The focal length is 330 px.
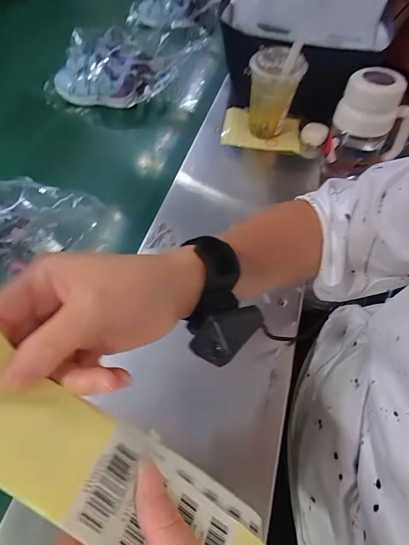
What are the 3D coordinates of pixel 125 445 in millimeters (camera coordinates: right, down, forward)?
(-44, 97, 185)

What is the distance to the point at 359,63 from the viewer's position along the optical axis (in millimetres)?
559

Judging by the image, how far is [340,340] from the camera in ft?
1.536

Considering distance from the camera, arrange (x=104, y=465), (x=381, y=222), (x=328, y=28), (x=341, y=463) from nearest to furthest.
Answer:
1. (x=104, y=465)
2. (x=381, y=222)
3. (x=341, y=463)
4. (x=328, y=28)

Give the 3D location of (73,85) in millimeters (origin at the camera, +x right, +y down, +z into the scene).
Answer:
(-260, -372, 654)

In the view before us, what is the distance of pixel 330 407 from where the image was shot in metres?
0.374

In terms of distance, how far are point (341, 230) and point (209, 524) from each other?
0.256m

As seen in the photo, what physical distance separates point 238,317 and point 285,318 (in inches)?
8.36

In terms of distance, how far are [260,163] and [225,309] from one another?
527 mm

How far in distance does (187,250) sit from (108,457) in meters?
0.143

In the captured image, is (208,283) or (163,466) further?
(208,283)

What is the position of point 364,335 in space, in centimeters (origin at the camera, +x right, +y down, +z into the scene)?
(20.8, 8.3, 42.9)

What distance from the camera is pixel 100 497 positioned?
0.536 feet

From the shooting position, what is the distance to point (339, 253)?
0.324 meters

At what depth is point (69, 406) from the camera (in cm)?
17.9

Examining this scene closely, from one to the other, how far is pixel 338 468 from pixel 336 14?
0.827 metres

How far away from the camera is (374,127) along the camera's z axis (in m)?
0.552

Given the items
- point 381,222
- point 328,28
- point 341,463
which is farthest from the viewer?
point 328,28

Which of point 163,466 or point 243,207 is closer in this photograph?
point 163,466

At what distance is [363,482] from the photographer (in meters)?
0.315

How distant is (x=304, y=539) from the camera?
1.180 ft

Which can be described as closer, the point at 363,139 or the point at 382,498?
the point at 382,498

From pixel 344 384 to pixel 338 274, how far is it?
0.140 metres
